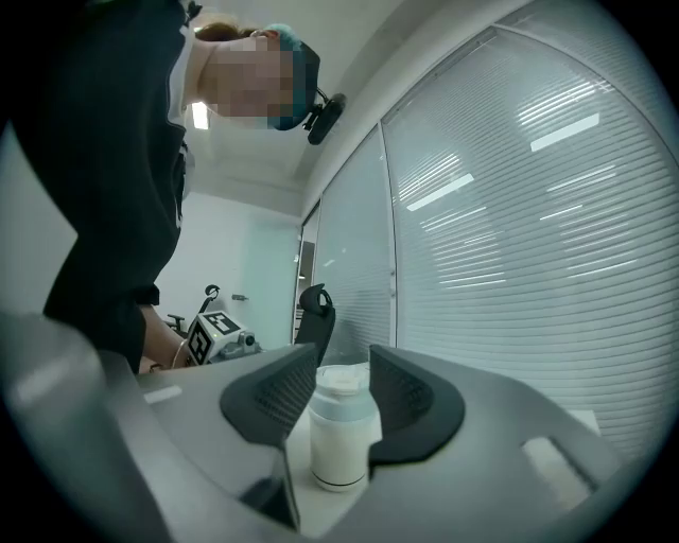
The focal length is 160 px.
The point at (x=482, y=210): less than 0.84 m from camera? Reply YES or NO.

YES

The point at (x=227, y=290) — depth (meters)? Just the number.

2.06

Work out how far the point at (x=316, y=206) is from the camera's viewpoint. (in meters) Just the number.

2.25

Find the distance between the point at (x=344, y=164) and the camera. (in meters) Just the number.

1.51

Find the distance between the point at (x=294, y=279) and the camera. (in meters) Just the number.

2.58

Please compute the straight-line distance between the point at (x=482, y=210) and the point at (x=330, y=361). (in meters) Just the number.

1.25

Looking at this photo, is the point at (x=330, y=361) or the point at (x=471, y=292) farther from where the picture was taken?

point at (x=330, y=361)

